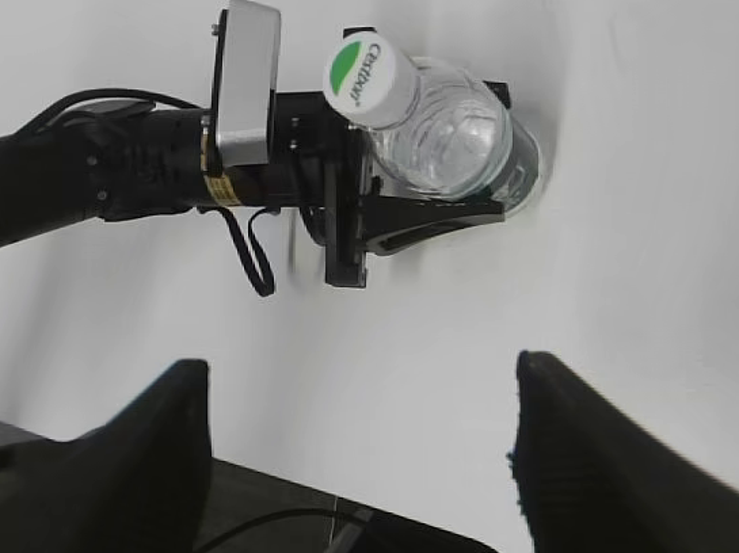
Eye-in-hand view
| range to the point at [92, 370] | 537 millimetres |
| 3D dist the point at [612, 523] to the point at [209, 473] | 71 millimetres |
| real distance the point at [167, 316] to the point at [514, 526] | 289 millimetres |
